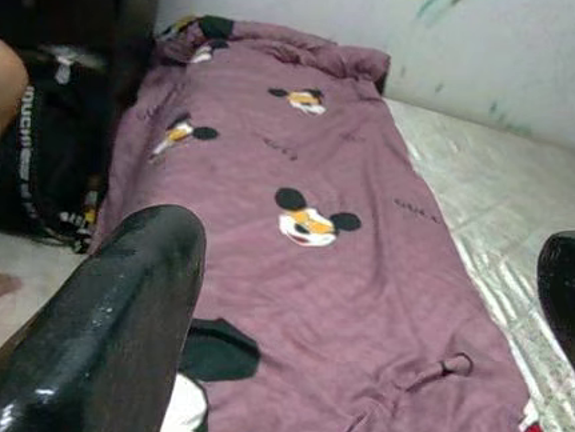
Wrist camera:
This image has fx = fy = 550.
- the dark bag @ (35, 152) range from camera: 117.1 cm
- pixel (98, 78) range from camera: 116.6 cm
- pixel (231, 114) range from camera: 106.2 cm
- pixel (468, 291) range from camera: 76.1 cm
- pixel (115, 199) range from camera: 121.6 cm
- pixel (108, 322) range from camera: 6.6 cm
